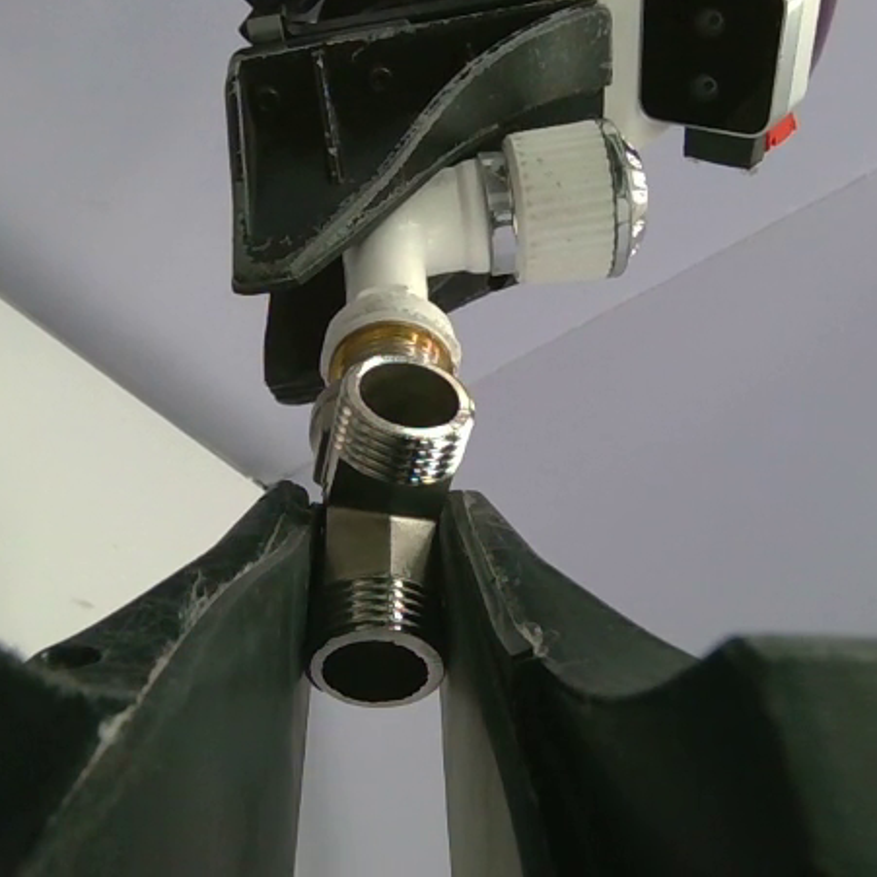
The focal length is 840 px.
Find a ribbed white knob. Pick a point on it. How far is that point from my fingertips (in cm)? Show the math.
Where the fingertips would meet: pixel (376, 509), depth: about 14.9 cm
Ribbed white knob: pixel (570, 162), depth: about 19.4 cm
Ahead = object depth - fingertip depth = 19.4 - 14.9 = 4.5 cm
Right of the fingertips: about 4.4 cm
Down from the fingertips: about -7.5 cm
Straight-line distance = sqrt(ahead^2 + right^2 + down^2) = sqrt(4.5^2 + 4.4^2 + (-7.5)^2) = 9.8 cm
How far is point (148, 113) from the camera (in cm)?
72.3
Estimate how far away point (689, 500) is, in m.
0.783
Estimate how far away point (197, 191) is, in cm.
78.8
